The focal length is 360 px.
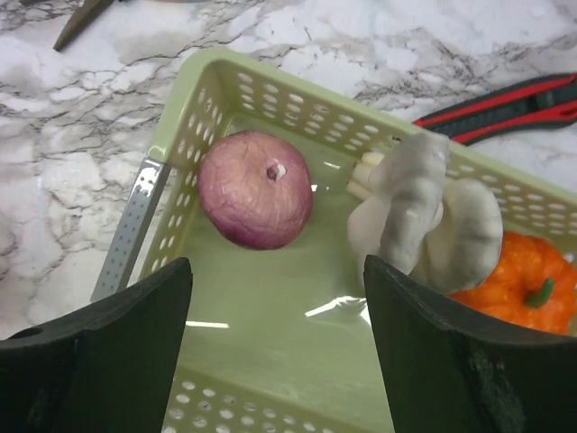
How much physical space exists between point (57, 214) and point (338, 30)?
0.248 m

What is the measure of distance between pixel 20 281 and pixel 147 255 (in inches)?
5.01

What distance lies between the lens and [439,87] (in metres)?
0.268

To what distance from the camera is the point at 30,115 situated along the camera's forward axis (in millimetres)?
253

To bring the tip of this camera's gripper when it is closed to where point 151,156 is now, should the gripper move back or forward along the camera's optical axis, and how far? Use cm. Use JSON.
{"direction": "forward", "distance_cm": 2.7}

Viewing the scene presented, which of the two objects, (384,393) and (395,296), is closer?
(395,296)

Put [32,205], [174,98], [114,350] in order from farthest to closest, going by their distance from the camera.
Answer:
[32,205] → [174,98] → [114,350]

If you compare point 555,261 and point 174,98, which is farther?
point 555,261

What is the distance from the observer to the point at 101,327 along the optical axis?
0.079 meters

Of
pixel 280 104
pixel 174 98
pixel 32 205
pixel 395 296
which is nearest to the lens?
pixel 395 296

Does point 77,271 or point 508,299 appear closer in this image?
point 508,299

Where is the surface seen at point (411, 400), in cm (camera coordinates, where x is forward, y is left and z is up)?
(9.2, -3.2, -4.8)

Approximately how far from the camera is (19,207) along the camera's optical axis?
0.836 feet

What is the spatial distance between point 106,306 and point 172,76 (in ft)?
0.694

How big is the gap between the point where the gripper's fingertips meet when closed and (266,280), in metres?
0.118

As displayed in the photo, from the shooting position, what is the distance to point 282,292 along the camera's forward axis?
26.4 centimetres

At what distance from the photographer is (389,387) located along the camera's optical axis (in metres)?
0.112

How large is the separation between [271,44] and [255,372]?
0.244 metres

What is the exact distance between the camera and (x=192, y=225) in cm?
25.8

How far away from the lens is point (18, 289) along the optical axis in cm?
25.7

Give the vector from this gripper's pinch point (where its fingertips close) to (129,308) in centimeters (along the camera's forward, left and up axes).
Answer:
(-5.7, 3.6, -0.4)

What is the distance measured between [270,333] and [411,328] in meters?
0.189

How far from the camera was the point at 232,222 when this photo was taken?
0.199m

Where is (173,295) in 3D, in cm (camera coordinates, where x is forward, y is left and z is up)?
(12.5, 4.2, -2.7)

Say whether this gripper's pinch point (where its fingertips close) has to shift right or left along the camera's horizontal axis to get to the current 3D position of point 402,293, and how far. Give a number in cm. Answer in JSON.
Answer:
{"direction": "right", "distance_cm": 3.7}

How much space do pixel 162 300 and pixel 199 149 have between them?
0.128m

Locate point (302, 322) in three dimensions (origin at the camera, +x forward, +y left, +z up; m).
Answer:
(0.265, -0.009, -0.078)
